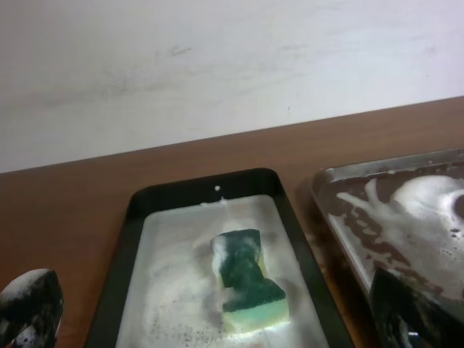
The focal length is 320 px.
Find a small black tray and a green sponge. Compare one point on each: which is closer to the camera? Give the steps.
Small black tray: pixel (254, 182), depth ≈ 41.2 cm
Green sponge: pixel (254, 307), depth ≈ 24.6 cm
Comparison: 24.6 < 41.2
Answer: green sponge
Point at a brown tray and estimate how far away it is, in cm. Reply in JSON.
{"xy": [424, 212], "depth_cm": 34.6}
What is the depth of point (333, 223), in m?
0.354
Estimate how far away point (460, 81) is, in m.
0.596
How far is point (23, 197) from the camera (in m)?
0.538
